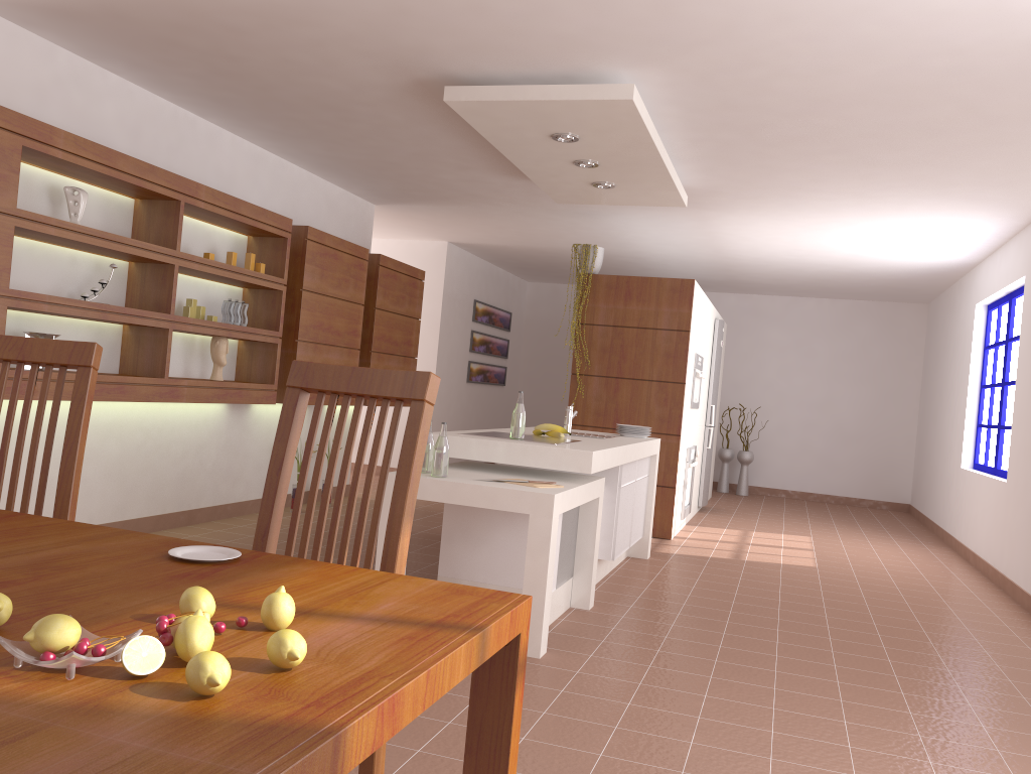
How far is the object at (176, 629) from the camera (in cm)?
93.4
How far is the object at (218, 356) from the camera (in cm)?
539.9
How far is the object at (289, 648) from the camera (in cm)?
91.3
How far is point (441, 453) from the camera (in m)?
3.72
